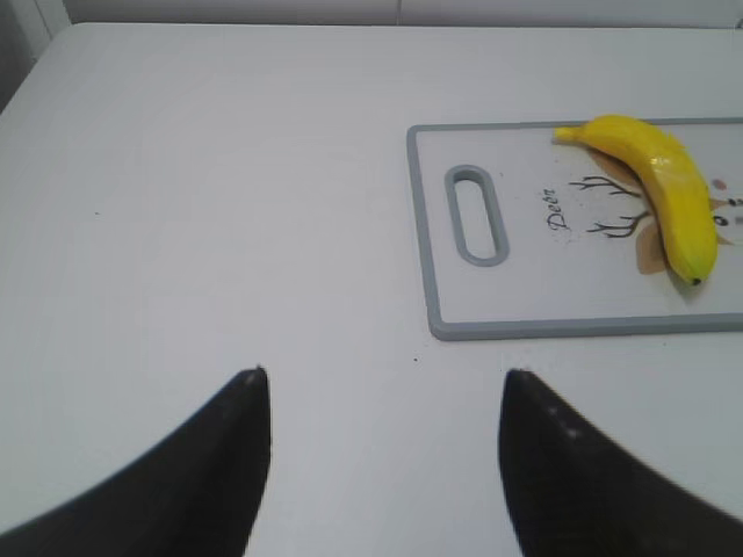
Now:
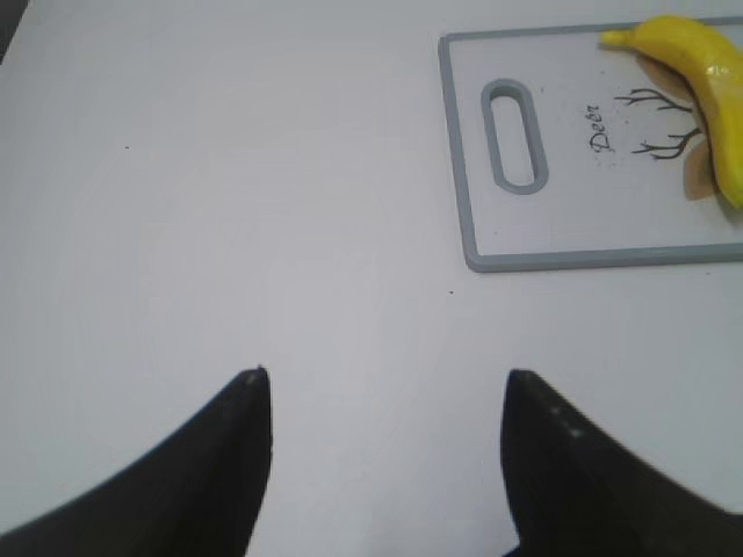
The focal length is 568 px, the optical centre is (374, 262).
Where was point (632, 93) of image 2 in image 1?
[584, 180]
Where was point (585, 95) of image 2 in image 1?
[541, 180]
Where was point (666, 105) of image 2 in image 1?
[617, 190]
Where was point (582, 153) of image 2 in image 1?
[540, 231]
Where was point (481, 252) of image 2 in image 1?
[445, 319]
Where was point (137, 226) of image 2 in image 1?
[102, 291]
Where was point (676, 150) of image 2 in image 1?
[628, 230]
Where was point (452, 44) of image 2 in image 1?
[418, 134]
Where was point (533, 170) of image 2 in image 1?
[495, 245]
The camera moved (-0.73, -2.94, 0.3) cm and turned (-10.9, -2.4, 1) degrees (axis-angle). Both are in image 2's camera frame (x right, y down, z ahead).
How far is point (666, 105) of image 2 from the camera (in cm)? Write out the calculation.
In image 1: (617, 190)
Lens distortion: small
Without the rotation = (617, 190) rotated by (10.9, 2.4, -1) degrees = (655, 69)
Shift in y = 69 - 105 = -36 px
Pixels from centre = 69 - 262 = -193 px
Depth = (focal length × move down - pixels from centre × move ahead) / shift = (568 × (-2.94) - (-193) × 0.3) / (-36) = (-1669.92 - (-57.9)) / (-36) = -1612.02 / (-36) = 44.8 cm
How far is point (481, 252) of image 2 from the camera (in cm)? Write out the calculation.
In image 1: (445, 319)
Lens distortion: small
Without the rotation = (445, 319) rotated by (10.9, 2.4, -1) degrees = (469, 209)
Shift in y = 209 - 252 = -43 px
Pixels from centre = 209 - 262 = -53 px
Depth = (focal length × move down - pixels from centre × move ahead) / shift = (568 × (-2.94) - (-53) × 0.3) / (-43) = (-1669.92 - (-15.9)) / (-43) = -1654.02 / (-43) = 38.5 cm
